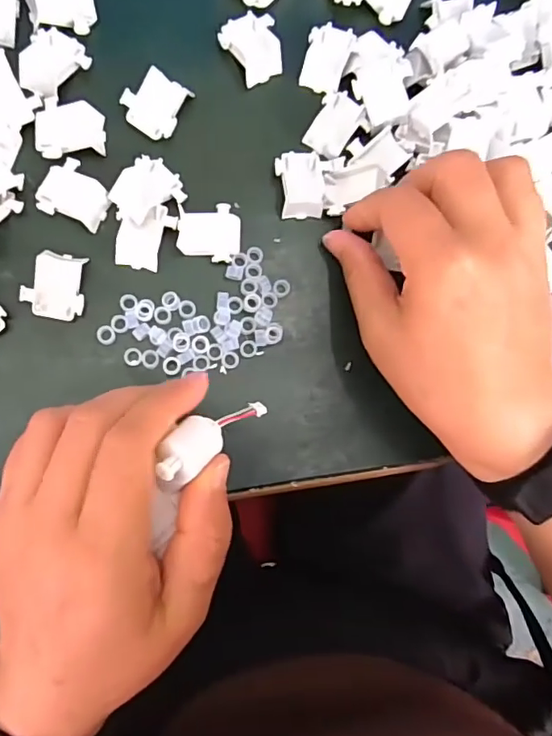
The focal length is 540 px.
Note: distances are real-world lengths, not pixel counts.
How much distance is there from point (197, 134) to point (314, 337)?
4.86 inches

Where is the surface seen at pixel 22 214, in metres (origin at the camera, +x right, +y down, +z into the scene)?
(-0.128, -0.077, 0.260)

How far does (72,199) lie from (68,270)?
0.037 m

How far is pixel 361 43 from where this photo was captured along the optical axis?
0.949 ft

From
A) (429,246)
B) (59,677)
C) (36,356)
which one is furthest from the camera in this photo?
(36,356)

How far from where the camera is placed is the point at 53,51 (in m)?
0.264

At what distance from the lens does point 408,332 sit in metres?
0.231

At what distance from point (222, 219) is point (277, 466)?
130 mm

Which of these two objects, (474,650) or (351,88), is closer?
(351,88)

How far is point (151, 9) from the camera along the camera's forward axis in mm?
280

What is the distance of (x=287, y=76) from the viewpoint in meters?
0.290

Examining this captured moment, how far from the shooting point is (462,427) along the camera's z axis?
23.2 cm

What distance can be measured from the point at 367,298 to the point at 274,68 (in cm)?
13.8

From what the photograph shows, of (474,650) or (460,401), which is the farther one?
(474,650)

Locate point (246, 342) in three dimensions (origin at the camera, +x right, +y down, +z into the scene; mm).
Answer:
(-16, -13, 274)

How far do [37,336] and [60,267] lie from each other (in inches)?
1.41

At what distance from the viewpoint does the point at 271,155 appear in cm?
28.4

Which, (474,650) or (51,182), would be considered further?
(474,650)

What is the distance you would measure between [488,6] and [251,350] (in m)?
0.224

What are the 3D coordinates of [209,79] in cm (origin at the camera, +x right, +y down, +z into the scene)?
(-3.7, -15.5, 28.6)

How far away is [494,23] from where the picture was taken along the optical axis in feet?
0.985

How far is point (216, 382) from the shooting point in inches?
10.69

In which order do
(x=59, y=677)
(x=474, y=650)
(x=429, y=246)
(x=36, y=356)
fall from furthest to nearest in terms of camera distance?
(x=474, y=650), (x=36, y=356), (x=429, y=246), (x=59, y=677)
